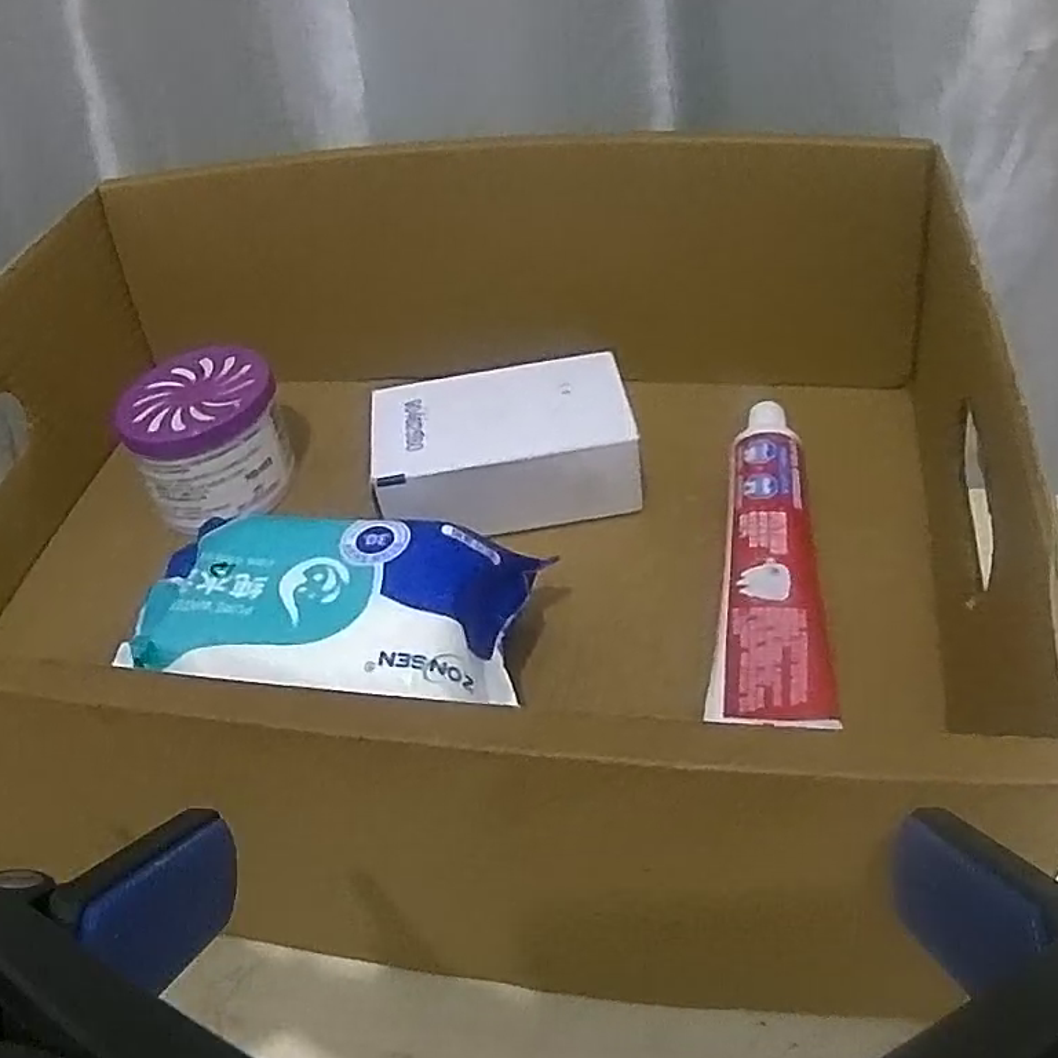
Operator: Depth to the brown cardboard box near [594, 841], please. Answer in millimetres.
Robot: 179 mm
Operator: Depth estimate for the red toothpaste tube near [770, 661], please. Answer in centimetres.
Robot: 29 cm
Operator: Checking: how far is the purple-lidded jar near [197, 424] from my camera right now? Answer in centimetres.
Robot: 34 cm
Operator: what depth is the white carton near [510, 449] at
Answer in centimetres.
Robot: 34 cm
